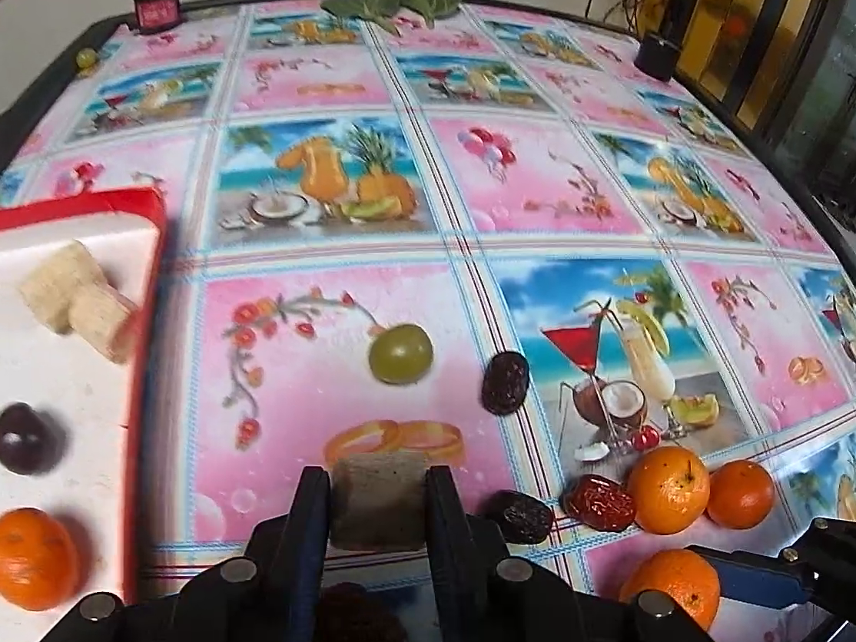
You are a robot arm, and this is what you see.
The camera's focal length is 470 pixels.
* **the green fruit at <399, 355> grasp width:** 1.0 inches.
* **estimated depth of the green fruit at <399, 355>:** 7.4 inches.
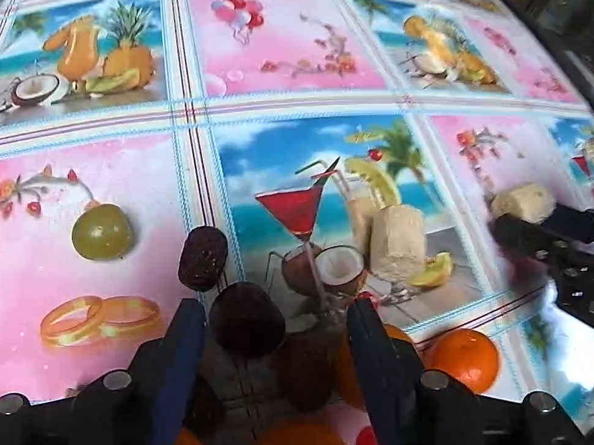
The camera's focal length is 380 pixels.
* **the dark round fruit at <244, 318> grasp width:** 1.0 inches.
* **estimated depth of the green fruit at <101, 232>:** 5.7 inches.
